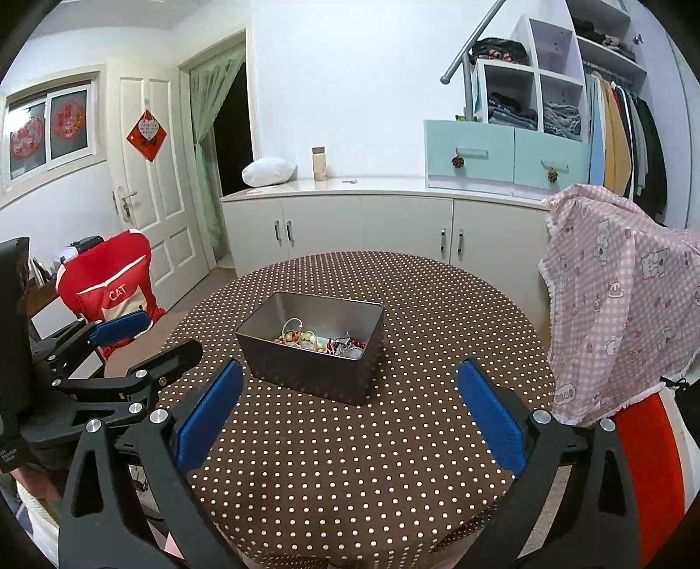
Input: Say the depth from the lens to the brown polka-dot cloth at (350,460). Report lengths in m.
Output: approx. 0.200 meters
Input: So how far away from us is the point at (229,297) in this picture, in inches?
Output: approx. 18.2 inches
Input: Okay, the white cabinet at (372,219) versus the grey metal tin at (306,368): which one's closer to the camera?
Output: the grey metal tin
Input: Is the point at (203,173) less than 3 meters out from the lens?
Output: yes
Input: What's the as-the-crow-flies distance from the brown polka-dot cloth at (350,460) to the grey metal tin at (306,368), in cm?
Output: approx. 9.7 centimeters
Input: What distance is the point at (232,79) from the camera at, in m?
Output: approx. 1.537 meters
